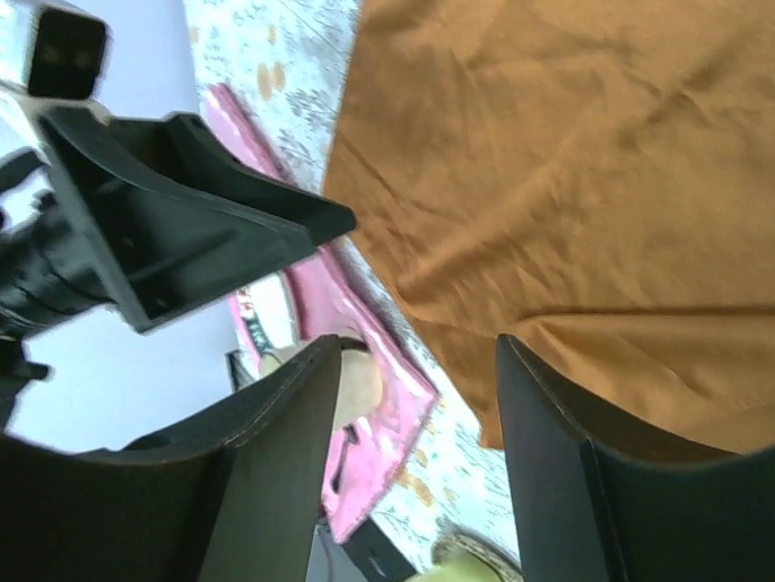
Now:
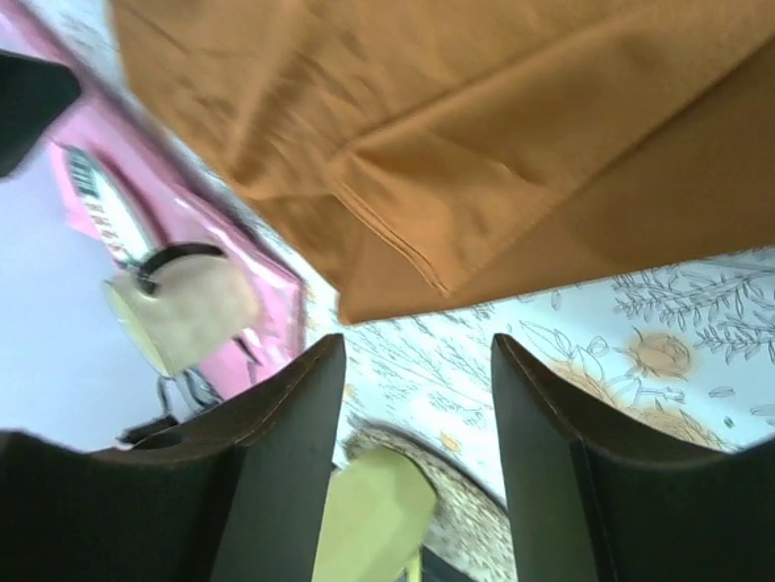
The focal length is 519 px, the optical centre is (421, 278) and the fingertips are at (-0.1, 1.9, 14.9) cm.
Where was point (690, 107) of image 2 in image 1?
out of view
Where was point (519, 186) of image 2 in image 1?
[683, 391]
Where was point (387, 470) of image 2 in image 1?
out of view
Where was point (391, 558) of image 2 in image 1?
out of view
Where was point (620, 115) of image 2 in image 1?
out of view
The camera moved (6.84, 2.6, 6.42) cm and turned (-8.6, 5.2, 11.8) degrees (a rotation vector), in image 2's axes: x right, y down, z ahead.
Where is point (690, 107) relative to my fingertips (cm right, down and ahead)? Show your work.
Same point in image 1: out of view, so can't triangulate
Estimated depth ≈ 13.5 cm
Right of the camera = (x - centre x) * depth / focal length = (690 - 421) * 13.5 / 519 = 7.0 cm
Down from the camera = (y - centre y) * depth / focal length = (107 - 278) * 13.5 / 519 = -4.4 cm
From the fingertips = (right, down, depth) - fingertips = (7.0, -4.4, 13.5) - (-0.1, 1.9, 14.9) = (7.1, -6.3, -1.4) cm
Would closing now pinch that exact spot? no
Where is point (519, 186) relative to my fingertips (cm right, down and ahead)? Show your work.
Same point in image 1: (683, 391)
Lens distortion: small
Without the rotation = (683, 391) rotated by (8.6, -5.2, -11.8) degrees = (632, 261)
Shift in x = 632 - 519 = 113 px
Pixels from centre = 632 - 421 = 211 px
Depth = (focal length * move right - pixels from centre * move ahead) / shift = (519 * 6.84 - 211 * 6.42) / 113 = (3549.96 - 1354.62) / 113 = 2195.34 / 113 = 19.4 cm
Right of the camera = (x - centre x) * depth / focal length = (519 - 421) * 19.4 / 519 = 3.7 cm
Down from the camera = (y - centre y) * depth / focal length = (186 - 278) * 19.4 / 519 = -3.4 cm
From the fingertips = (right, down, depth) - fingertips = (3.7, -3.4, 19.4) - (-0.1, 1.9, 14.9) = (3.8, -5.3, 4.5) cm
Would closing now pinch that exact spot? no
